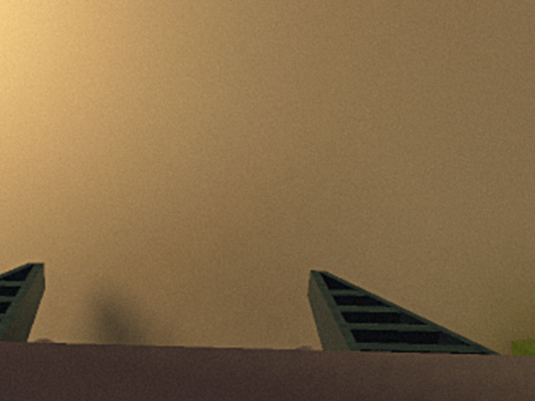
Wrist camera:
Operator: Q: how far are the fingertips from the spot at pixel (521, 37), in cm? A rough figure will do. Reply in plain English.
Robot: Estimated at 11 cm.
